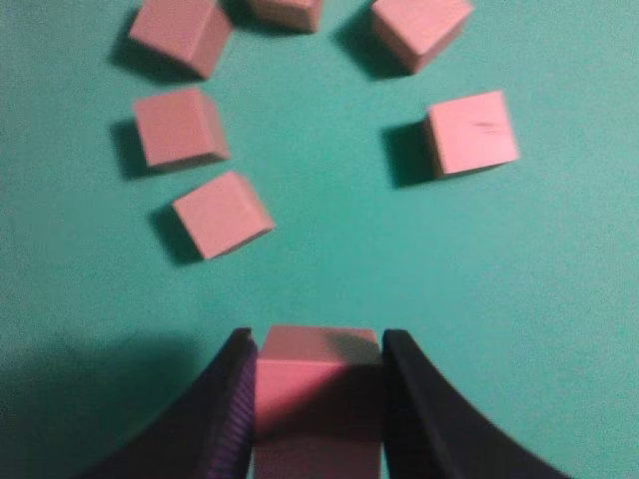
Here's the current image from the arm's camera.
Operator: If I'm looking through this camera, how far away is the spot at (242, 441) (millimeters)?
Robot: 99
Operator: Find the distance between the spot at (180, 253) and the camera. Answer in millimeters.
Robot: 242
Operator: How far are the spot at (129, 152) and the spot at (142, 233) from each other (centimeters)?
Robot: 4.1
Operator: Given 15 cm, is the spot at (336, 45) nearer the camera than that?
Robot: no
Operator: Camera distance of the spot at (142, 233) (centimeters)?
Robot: 24.4
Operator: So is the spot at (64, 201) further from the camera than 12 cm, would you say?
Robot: yes
